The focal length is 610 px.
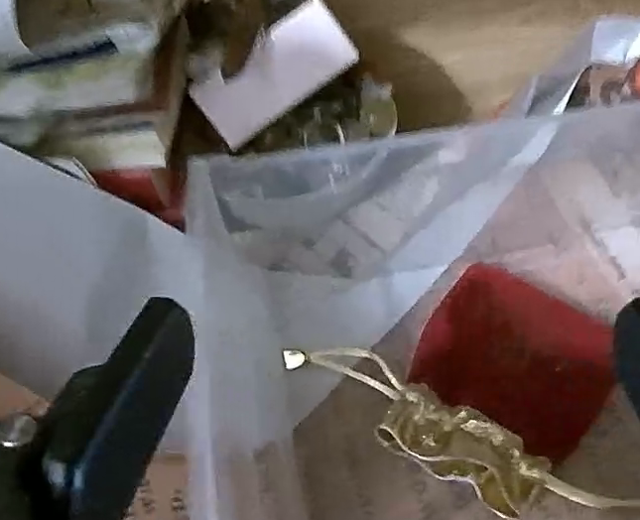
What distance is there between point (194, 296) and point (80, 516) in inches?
4.13

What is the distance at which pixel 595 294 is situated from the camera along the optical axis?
0.828ft

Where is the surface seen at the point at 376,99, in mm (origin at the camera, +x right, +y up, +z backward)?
(28, 79, -294)

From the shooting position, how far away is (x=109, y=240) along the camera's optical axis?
0.24 m

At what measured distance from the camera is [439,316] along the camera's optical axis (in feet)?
0.78

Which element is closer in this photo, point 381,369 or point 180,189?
point 381,369

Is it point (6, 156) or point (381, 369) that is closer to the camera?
point (6, 156)

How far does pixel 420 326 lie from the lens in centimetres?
25.6

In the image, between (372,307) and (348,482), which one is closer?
(348,482)

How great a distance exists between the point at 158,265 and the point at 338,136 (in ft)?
0.33

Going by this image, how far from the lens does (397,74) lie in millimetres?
349

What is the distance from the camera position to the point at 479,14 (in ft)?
1.07

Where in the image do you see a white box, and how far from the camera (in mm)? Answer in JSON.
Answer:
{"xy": [286, 73], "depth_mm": 259}

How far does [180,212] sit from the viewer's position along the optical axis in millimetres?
265

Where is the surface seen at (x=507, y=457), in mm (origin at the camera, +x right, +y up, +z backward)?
(61, -69, -193)

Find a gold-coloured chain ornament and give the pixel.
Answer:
(464, 446)

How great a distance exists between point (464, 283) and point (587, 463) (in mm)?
90

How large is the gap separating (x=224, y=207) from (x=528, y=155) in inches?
4.99

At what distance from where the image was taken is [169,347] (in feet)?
0.36
